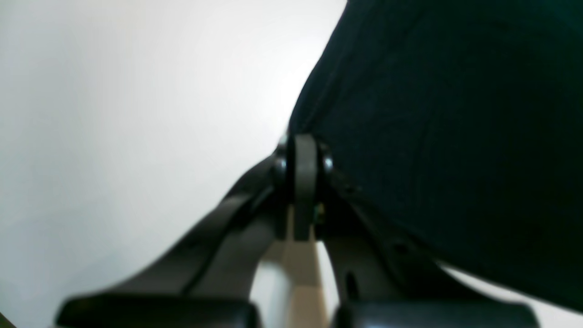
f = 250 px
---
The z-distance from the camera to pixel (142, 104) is 5.0 in.
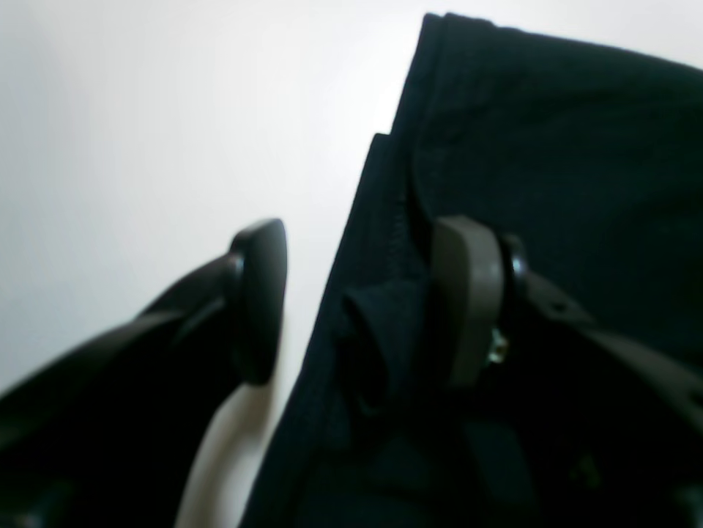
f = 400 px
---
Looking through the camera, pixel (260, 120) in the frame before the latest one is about 5.1 in away.
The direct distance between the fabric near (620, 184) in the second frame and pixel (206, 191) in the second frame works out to 5.9 in.
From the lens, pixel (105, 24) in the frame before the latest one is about 5.5 in away.
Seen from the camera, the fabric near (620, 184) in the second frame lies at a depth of 5.1 in.
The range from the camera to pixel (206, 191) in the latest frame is 6.3 in.
